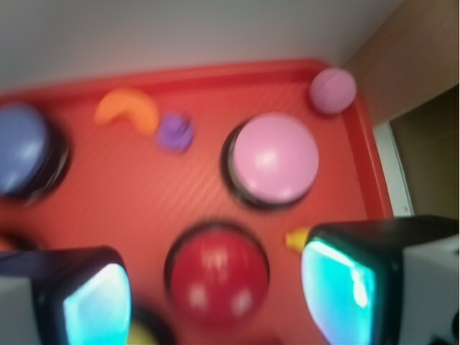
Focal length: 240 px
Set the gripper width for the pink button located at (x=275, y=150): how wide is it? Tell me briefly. Maybe 71 millimeters.
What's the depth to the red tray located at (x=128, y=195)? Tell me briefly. Maybe 208 millimeters.
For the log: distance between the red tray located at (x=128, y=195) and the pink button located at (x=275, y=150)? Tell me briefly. About 132 millimeters.
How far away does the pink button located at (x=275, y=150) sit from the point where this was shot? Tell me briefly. Approximately 190 millimeters.
